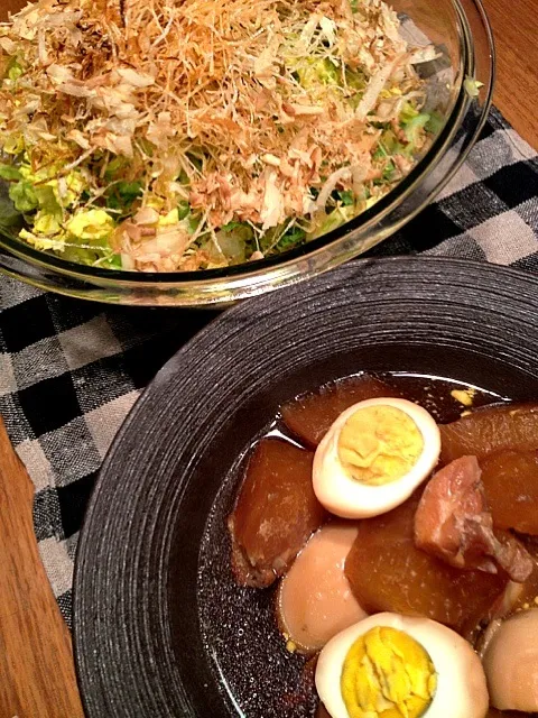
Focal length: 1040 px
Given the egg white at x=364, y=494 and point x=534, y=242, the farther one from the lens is point x=534, y=242.
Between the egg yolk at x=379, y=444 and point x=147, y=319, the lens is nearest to the egg yolk at x=379, y=444.
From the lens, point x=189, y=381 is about 38.7 cm away.
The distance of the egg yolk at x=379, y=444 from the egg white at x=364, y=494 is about 1.9 cm.
